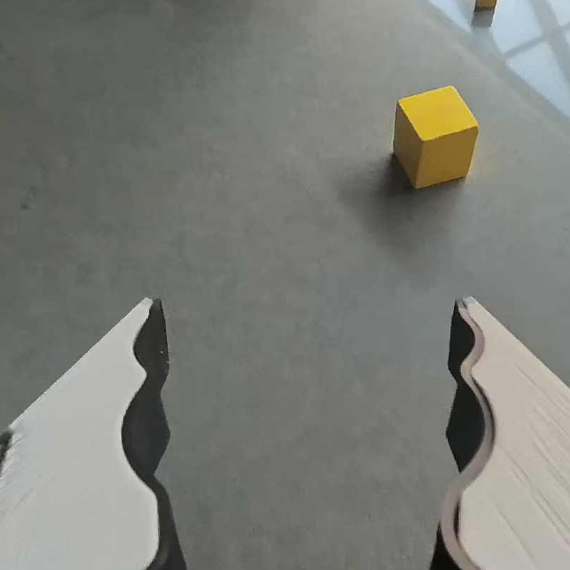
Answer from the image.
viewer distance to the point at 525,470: 79 mm
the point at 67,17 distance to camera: 326 mm
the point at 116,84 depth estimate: 292 mm
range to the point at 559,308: 201 mm
